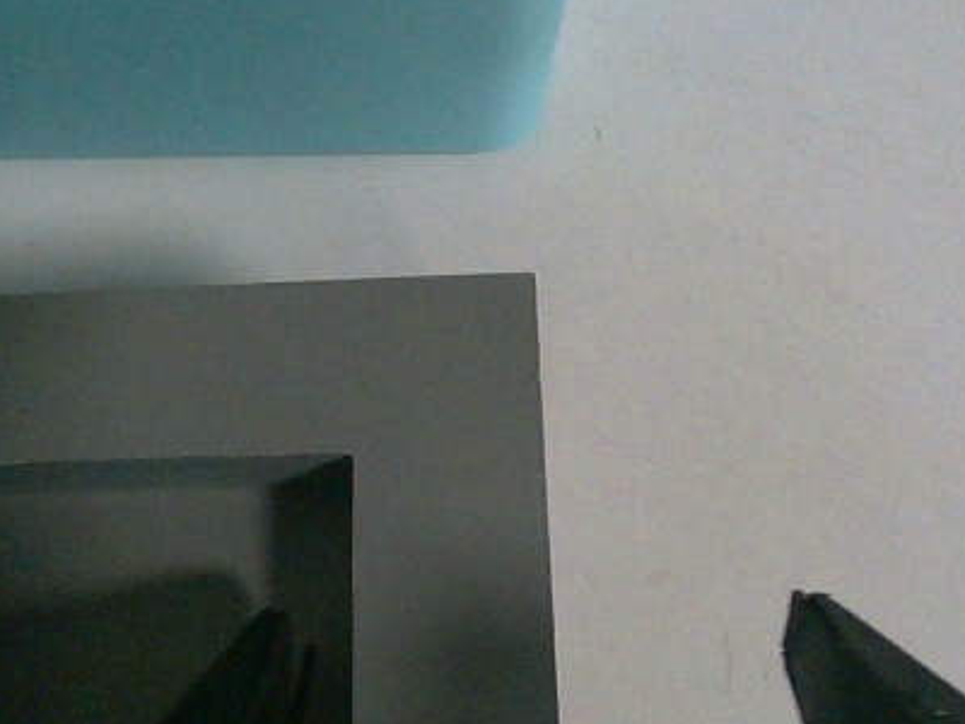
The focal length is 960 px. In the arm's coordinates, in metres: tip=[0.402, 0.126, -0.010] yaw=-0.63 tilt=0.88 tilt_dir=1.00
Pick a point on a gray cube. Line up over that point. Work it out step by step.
Gray cube: at (445, 377)
Going straight down, the gripper lands at: (496, 627)
Offset right in the image ≈ -0.005 m
Offset up in the image ≈ 0.024 m
Image right, in the arm's axes = (cos(yaw), sin(yaw)) = (cos(-0.63), sin(-0.63)) = (0.808, -0.589)
Image up, in the arm's axes = (-sin(yaw), cos(yaw)) = (0.589, 0.808)
Move = offset right × image right + offset up × image up = -0.005 × (0.808, -0.589) + 0.024 × (0.589, 0.808) = (0.010, 0.022) m
New position = tip + move = (0.402, 0.126) + (0.010, 0.022) = (0.412, 0.148) m
Distance to move = √(0.010² + 0.022²) = 0.024 m
Lined up before the move (within 0.02 m)? 0.024 ≥ 0.02, so no
